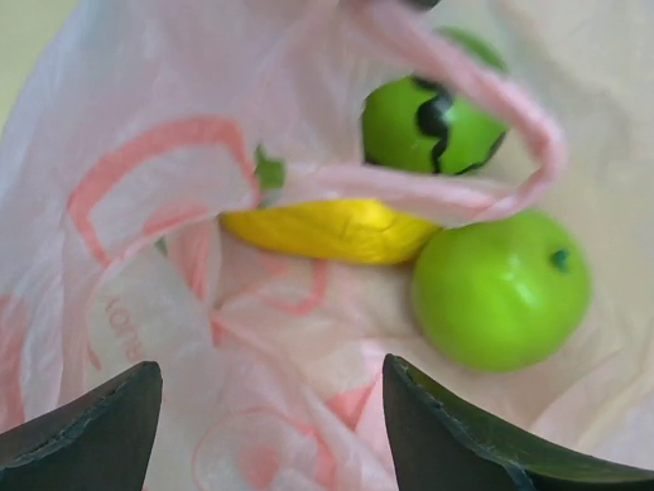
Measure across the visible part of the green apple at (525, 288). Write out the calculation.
Physical size ≈ 8.3 cm
Endpoints: (416, 315), (588, 273)
Size in the image = √((588 − 416)² + (315 − 273)²) = 177 px
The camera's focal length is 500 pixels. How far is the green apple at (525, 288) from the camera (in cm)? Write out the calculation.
Distance = focal length × physical size / size in the image = 500 × 8.3 / 177 = 23.4 cm
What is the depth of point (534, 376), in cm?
27.9
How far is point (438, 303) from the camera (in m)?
0.249
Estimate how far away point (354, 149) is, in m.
0.191
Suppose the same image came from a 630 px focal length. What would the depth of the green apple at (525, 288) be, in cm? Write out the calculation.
Distance = focal length × physical size / size in the image = 630 × 8.3 / 177 = 29.5 cm
